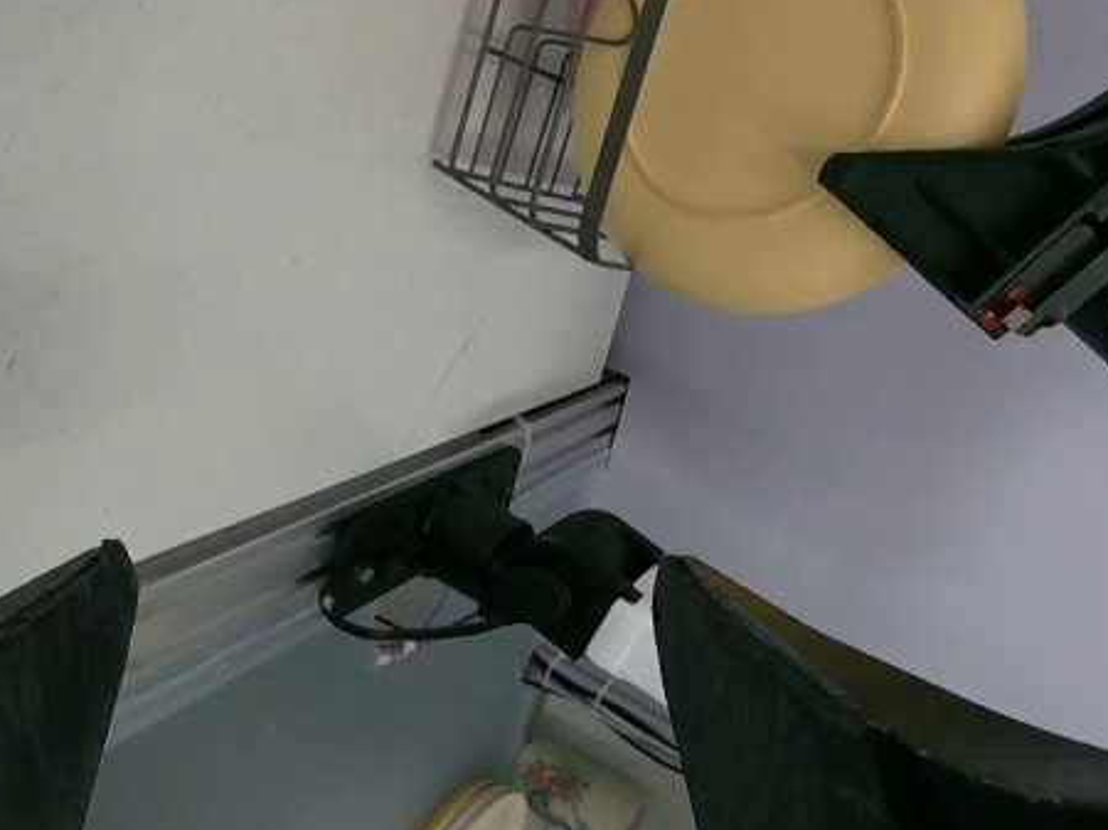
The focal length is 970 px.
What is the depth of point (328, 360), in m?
0.506
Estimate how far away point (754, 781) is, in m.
0.104
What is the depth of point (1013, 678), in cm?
73.7
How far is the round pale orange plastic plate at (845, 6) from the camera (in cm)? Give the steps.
True size ≈ 14.4 cm
Opposite edges: (658, 37), (996, 142)
Size in pixels = √((996 - 658)² + (142 - 37)²) = 354 px
Depth = focal length × true size / size in pixels = 970 × 14.4 / 354 = 39.5 cm
